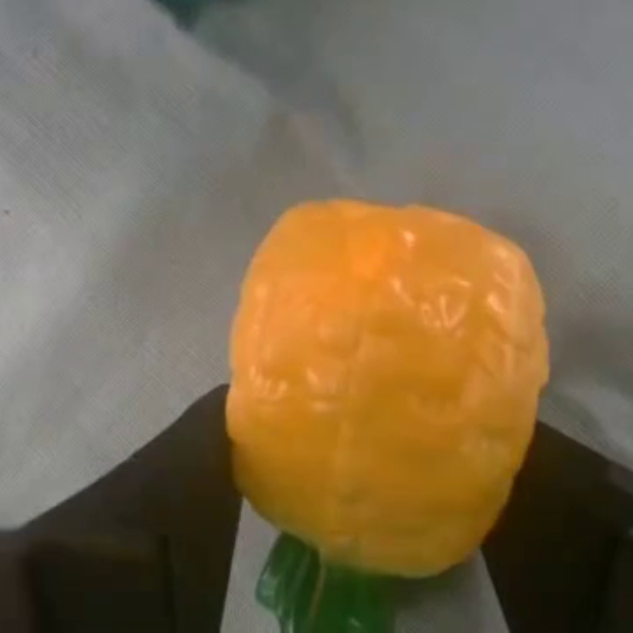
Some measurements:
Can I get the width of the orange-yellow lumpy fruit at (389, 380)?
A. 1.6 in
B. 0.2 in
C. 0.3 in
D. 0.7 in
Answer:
A
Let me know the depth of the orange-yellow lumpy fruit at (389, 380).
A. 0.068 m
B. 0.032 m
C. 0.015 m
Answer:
A
